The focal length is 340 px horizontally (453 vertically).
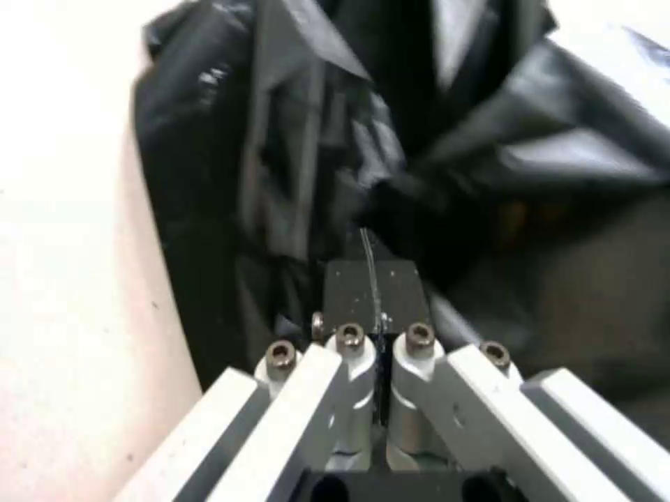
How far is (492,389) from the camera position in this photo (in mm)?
75

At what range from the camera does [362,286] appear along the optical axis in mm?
126

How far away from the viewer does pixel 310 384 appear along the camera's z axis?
0.082 meters

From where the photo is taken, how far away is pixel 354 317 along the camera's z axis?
0.377ft

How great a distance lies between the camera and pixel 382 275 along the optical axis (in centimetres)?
13.0

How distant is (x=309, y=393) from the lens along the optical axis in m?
0.079

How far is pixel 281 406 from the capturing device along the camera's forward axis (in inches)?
3.01
